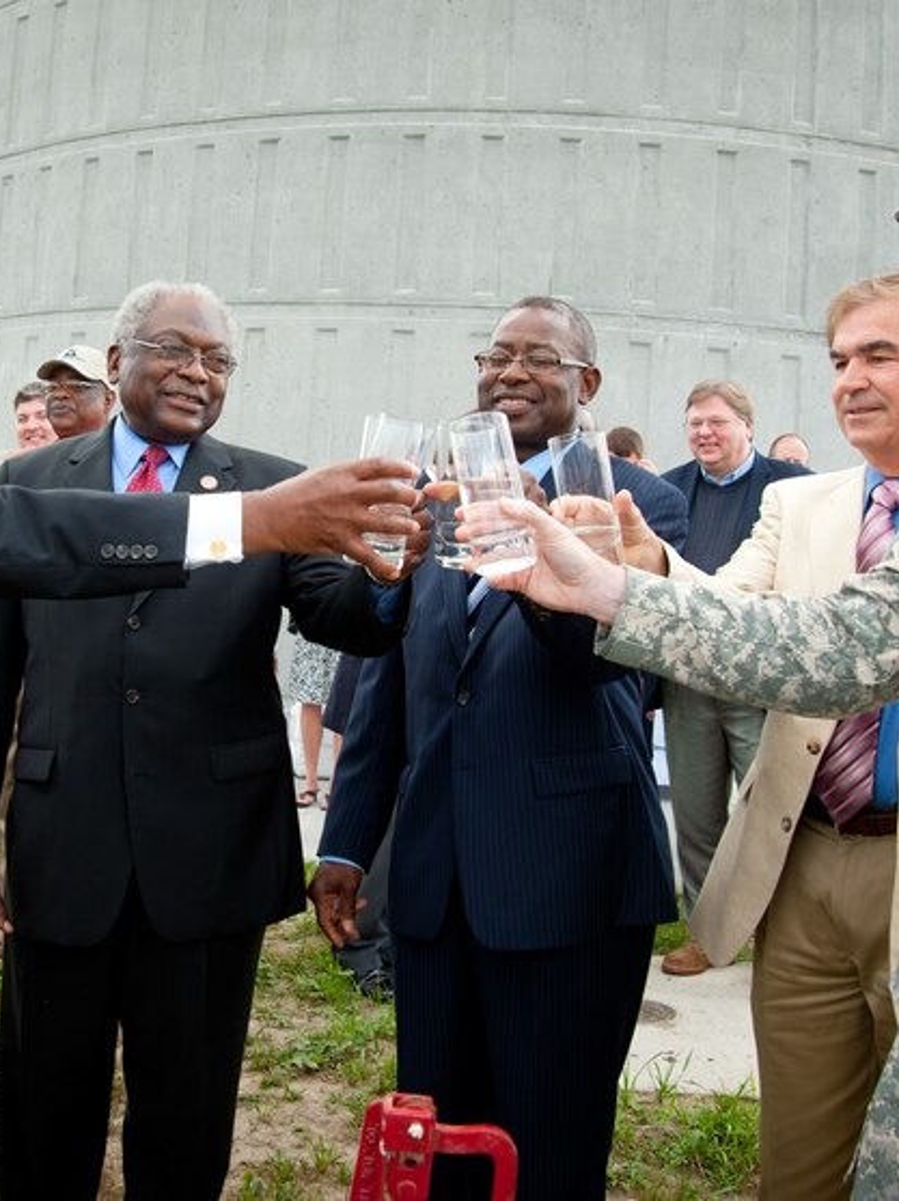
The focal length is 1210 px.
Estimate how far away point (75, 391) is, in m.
4.711
